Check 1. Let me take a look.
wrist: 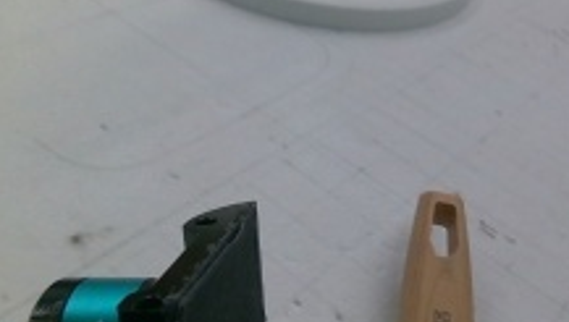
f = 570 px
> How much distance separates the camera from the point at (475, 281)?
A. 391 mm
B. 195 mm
B. 195 mm
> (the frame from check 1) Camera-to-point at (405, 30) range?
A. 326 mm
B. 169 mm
A. 326 mm
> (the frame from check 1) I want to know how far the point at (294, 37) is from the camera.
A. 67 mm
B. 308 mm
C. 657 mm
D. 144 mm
B. 308 mm
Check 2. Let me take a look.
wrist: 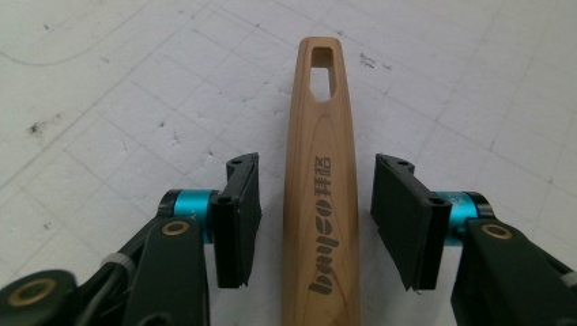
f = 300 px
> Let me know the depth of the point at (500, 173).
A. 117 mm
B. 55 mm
A. 117 mm
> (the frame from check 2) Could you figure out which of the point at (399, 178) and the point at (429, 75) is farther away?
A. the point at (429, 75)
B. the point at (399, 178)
A. the point at (429, 75)
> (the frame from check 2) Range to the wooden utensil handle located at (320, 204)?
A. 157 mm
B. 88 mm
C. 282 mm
B. 88 mm
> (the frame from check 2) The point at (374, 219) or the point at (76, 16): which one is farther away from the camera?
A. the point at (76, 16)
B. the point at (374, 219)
A. the point at (76, 16)
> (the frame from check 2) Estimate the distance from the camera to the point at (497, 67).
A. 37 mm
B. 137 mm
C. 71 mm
B. 137 mm
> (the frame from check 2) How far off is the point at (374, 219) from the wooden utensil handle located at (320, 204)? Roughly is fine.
24 mm
